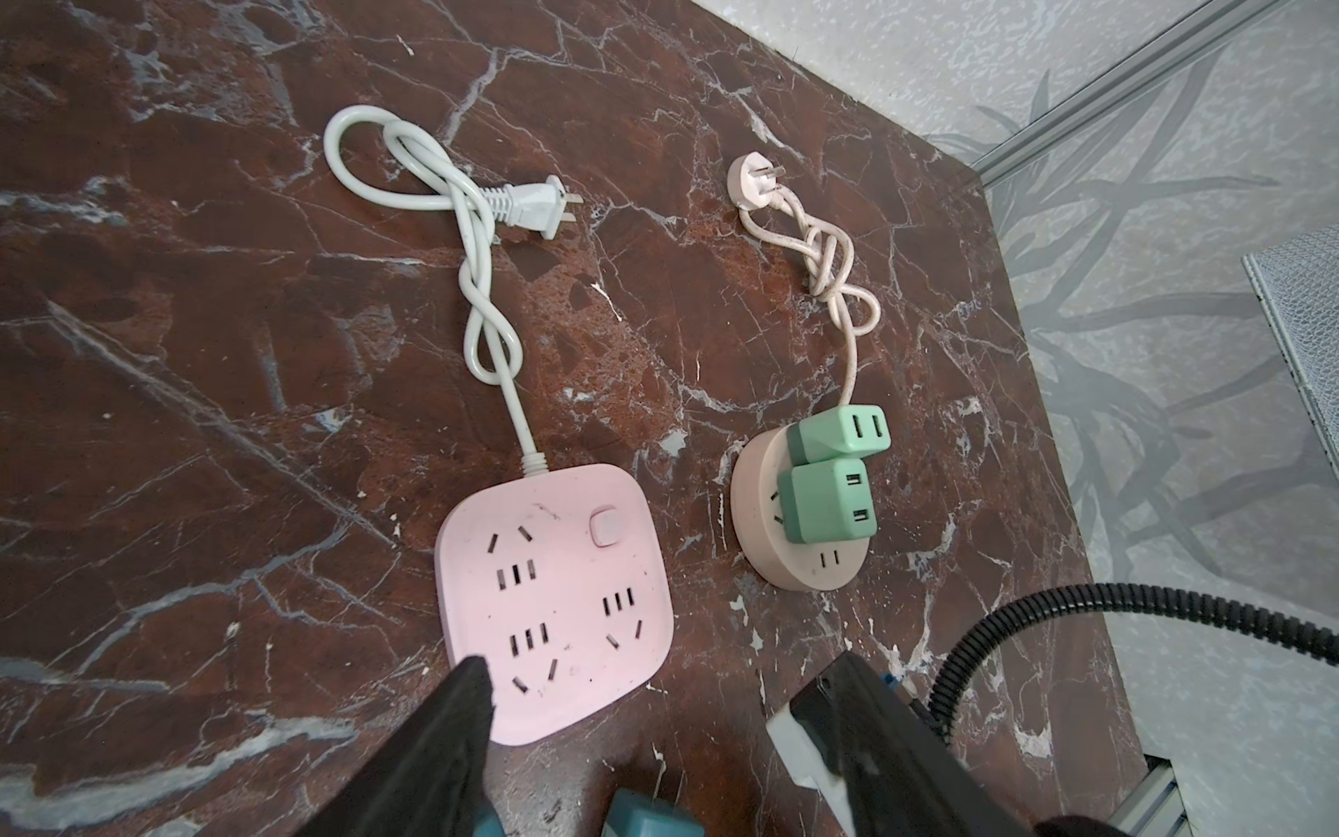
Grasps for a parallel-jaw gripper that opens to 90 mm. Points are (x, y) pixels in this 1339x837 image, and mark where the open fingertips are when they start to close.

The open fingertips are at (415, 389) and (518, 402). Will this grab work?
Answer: No

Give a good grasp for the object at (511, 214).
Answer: [[416, 255], [520, 283]]

